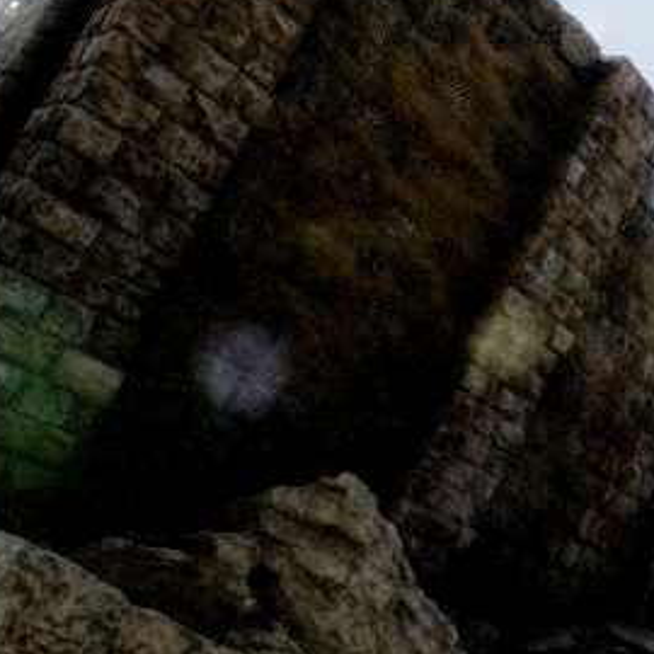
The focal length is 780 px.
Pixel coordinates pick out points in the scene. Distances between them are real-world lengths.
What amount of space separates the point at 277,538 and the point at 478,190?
181 inches

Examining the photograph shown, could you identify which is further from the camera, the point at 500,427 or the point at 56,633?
the point at 500,427

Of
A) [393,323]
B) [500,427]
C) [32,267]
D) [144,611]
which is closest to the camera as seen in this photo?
[144,611]

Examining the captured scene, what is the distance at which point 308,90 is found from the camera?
7319 mm

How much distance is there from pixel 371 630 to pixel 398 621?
12.3 inches

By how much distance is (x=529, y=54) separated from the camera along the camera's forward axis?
846 centimetres

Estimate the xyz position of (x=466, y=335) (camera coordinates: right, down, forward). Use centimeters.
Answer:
(161, 9, 867)

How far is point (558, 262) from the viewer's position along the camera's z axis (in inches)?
350

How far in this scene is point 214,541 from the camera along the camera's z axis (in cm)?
541

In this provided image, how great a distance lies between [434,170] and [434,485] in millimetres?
3459

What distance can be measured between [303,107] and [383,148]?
3.16 feet

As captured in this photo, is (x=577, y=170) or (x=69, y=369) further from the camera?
(x=577, y=170)

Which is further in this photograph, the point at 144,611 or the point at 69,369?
the point at 69,369

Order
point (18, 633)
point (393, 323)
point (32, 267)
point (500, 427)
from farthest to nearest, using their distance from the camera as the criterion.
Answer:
point (500, 427) > point (393, 323) > point (32, 267) > point (18, 633)

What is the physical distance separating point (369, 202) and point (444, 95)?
140cm

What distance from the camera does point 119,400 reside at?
6951 mm

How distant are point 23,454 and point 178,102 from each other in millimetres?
3083

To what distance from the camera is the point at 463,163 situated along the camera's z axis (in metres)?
8.29

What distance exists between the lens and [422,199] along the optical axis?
26.6 ft

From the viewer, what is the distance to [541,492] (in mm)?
10005

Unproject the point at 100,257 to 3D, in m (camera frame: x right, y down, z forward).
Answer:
(-1.78, -0.55, 6.41)

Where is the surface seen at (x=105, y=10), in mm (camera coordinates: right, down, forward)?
(-1841, -2677, 6859)

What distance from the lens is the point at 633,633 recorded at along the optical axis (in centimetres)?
1018
